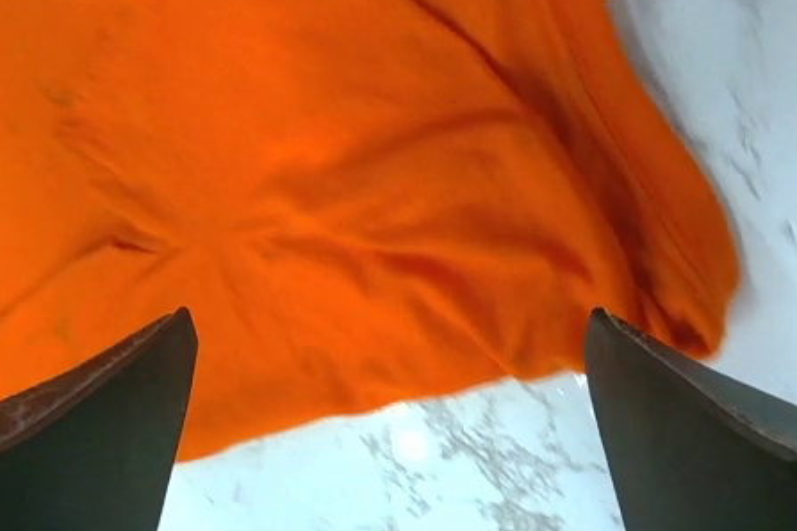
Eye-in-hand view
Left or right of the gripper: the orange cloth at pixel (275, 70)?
left
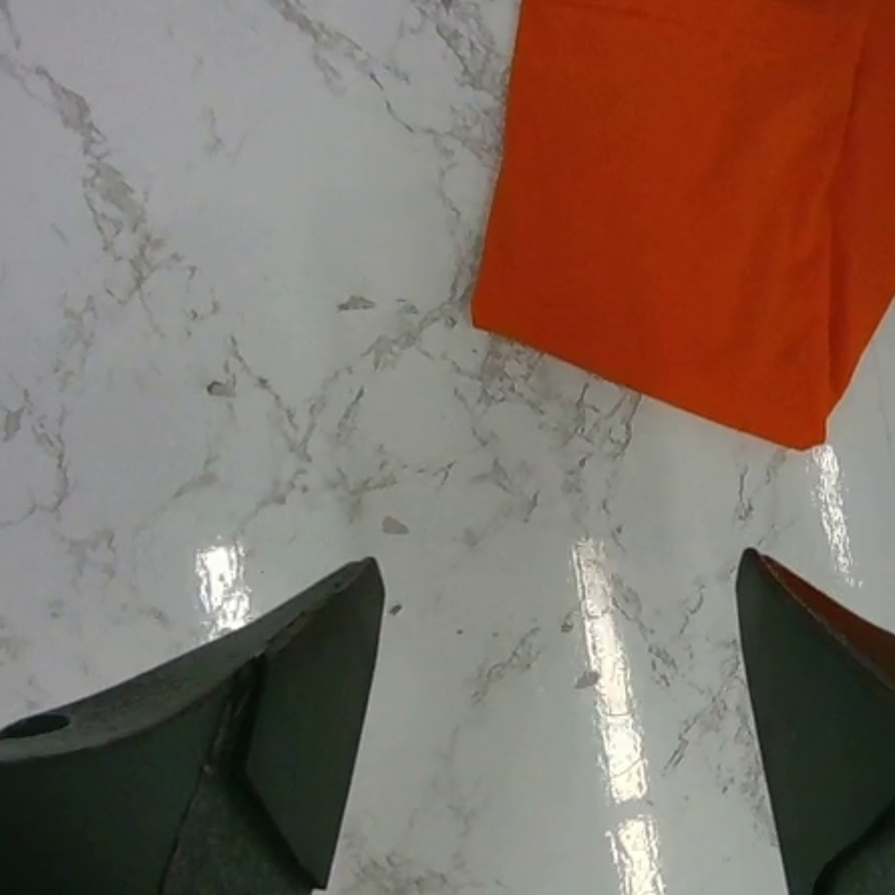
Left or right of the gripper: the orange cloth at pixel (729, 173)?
right
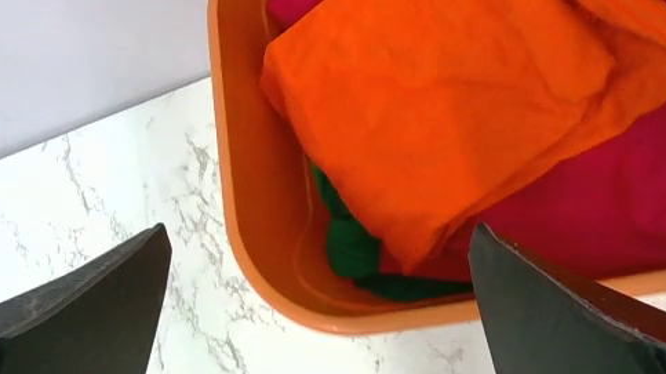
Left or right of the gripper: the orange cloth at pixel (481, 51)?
right
